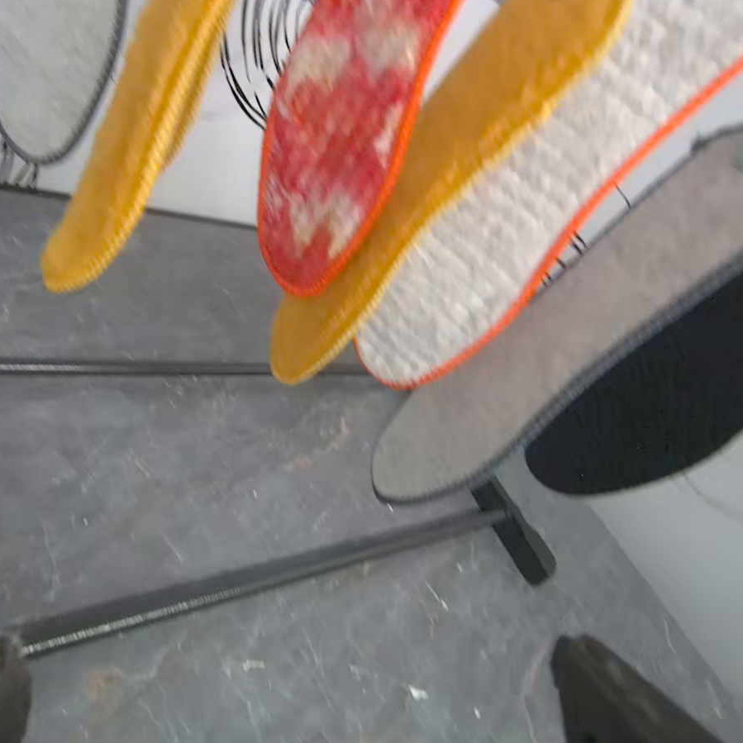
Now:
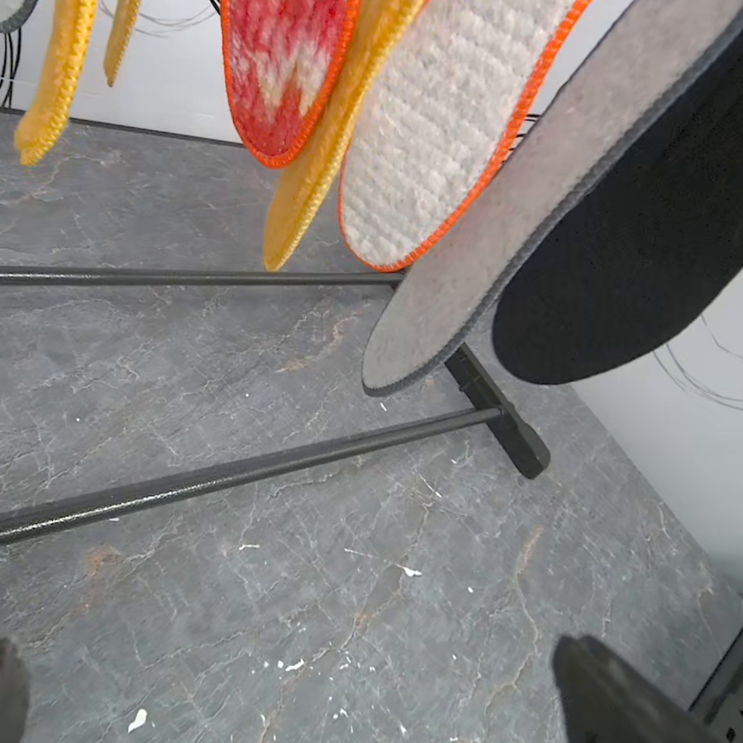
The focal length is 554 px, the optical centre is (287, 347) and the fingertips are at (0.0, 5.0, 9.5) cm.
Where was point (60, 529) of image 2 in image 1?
[62, 648]
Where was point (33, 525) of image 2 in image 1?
[35, 645]
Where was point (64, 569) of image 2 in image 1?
[64, 692]
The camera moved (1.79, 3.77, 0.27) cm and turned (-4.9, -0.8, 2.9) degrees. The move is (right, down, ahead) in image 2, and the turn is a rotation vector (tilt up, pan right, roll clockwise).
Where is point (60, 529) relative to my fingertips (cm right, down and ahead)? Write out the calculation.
Same point in image 1: (62, 648)
Lens distortion: small, but non-square pixels can throw off triangulation
Estimated depth ~ 32.5 cm
Right of the camera ~ -13.3 cm
Down from the camera ~ 10.0 cm
From the fingertips = (right, down, depth) - fingertips = (-13.3, 10.0, 32.5) - (0.0, 5.0, 9.5) = (-13.3, 5.0, 23.0) cm
Would closing now pinch that exact spot? no
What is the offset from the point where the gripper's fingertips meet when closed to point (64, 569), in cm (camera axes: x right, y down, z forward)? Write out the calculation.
Same point in image 1: (64, 692)
Lens distortion: small, but non-square pixels can throw off triangulation
Estimated depth ~ 31.8 cm
Right of the camera ~ -12.9 cm
Down from the camera ~ 11.9 cm
From the fingertips = (right, down, depth) - fingertips = (-12.9, 11.9, 31.8) - (0.0, 5.0, 9.5) = (-12.9, 6.9, 22.3) cm
Would closing now pinch that exact spot? no
